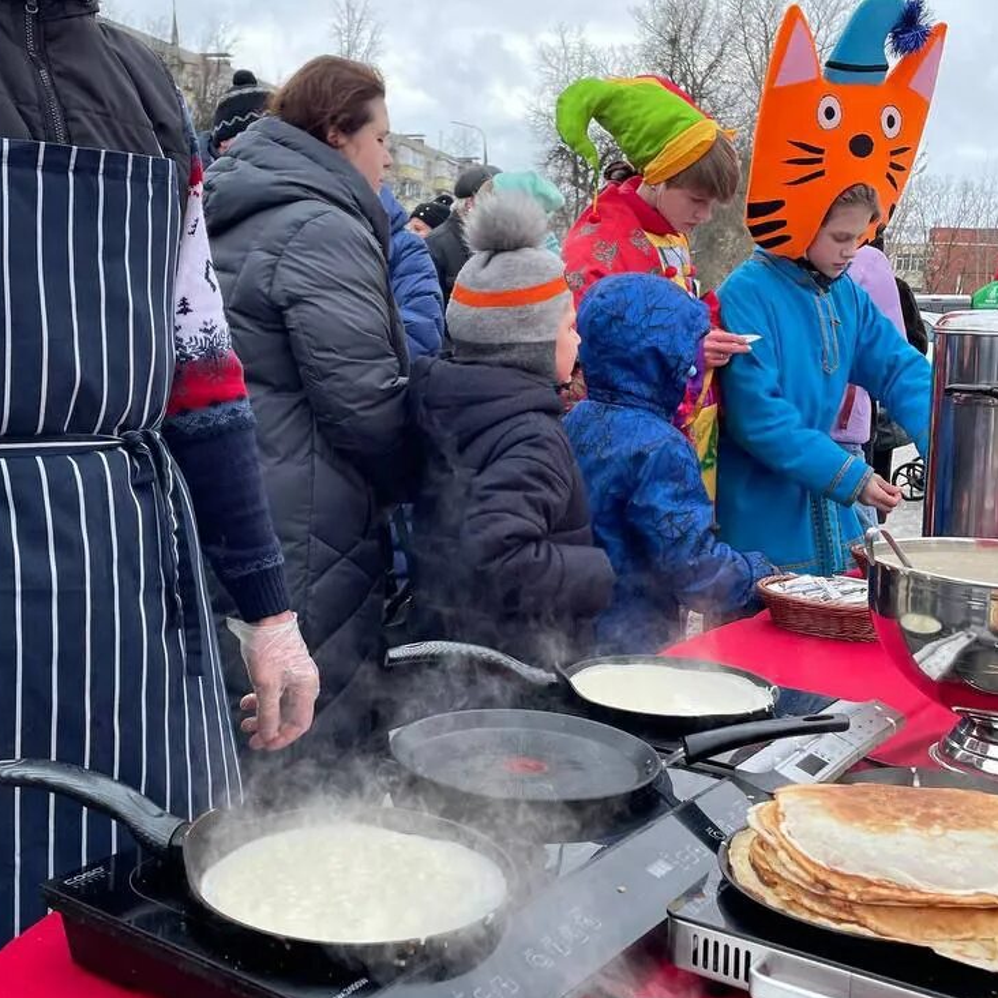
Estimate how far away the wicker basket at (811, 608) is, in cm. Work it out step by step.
Edge pixels: (763, 606), (870, 611)
True span: about 18.7 cm
Apparent span = sqrt((870 - 763)^2 + (611 - 606)^2) = 107 px
Focal length: about 1220 px
Distance = focal length * true span / apparent span = 1220 * 18.7 / 107 = 213.2 cm
